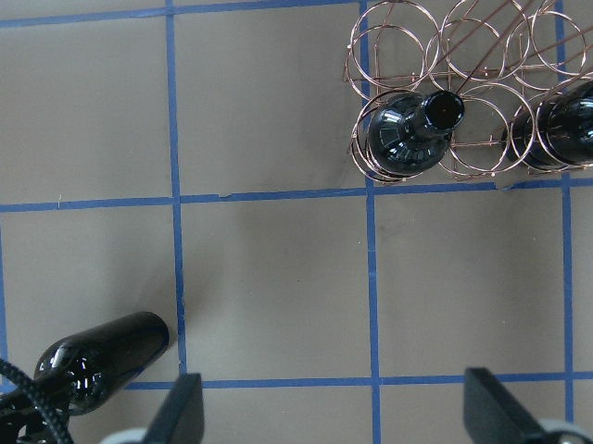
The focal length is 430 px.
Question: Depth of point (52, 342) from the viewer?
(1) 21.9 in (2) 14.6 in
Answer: (1)

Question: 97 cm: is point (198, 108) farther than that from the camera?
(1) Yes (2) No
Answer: (2)

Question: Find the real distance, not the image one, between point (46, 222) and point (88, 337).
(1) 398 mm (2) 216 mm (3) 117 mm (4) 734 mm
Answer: (2)

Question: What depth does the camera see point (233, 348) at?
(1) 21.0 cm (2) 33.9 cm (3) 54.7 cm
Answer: (3)

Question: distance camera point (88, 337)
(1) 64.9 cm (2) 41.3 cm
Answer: (2)

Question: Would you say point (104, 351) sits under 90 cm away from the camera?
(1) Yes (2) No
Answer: (1)

